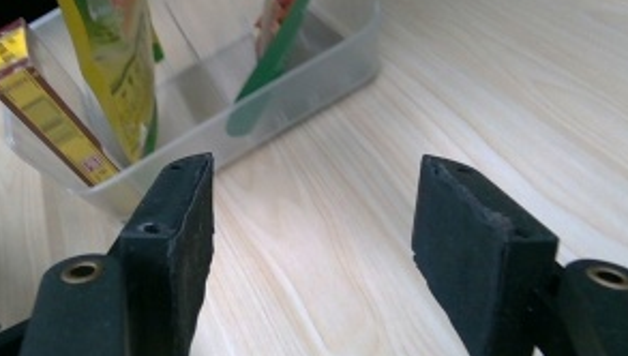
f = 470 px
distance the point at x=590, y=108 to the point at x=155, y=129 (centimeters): 26.9
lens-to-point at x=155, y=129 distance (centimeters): 31.5
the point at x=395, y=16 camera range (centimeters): 36.2
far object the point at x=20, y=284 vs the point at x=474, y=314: point at x=20, y=284
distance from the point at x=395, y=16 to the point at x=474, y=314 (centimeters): 31.8
